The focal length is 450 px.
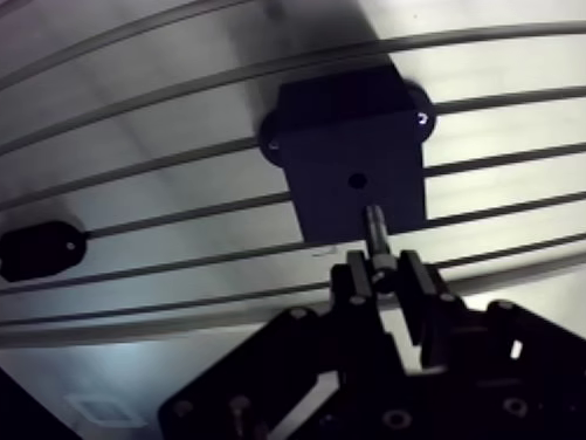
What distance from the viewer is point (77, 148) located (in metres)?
0.30

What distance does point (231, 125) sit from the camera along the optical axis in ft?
0.97

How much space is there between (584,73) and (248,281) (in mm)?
322

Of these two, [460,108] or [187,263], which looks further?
[187,263]

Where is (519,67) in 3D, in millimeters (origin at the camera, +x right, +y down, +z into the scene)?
(152, -103, 262)

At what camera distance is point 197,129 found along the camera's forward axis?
29.8 centimetres

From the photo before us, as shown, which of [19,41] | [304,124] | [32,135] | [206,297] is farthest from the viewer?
[206,297]

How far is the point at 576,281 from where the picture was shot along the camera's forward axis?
0.38 m

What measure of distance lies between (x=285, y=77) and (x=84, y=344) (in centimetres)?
35.9

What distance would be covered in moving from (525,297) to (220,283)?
29.1cm

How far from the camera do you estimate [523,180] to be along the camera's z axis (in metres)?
0.32

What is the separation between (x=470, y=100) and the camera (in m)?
0.28

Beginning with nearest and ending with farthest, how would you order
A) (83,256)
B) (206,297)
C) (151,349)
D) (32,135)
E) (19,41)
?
1. (19,41)
2. (32,135)
3. (83,256)
4. (206,297)
5. (151,349)

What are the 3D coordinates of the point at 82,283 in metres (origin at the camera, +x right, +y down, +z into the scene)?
(-0.205, 0.061, 0.400)

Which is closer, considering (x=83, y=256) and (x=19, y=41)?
(x=19, y=41)

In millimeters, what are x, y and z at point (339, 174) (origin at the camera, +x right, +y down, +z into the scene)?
(25, -24, 237)

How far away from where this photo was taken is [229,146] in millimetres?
312

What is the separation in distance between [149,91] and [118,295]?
0.22 metres

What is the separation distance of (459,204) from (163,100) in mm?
233

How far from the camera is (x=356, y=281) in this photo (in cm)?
15.2

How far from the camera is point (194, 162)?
31.5 centimetres

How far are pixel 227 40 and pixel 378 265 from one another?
17.2 cm

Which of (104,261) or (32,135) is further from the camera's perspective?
(104,261)
